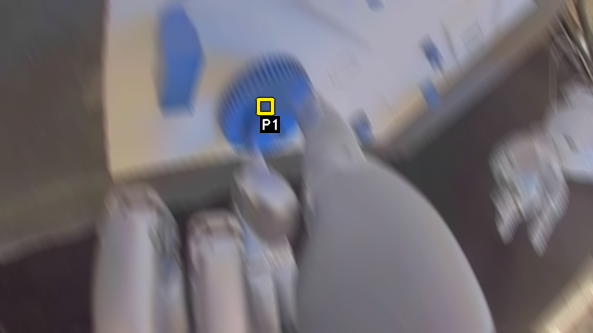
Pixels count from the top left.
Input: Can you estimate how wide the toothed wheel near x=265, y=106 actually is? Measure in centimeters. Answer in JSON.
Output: {"result_cm": 5.7}
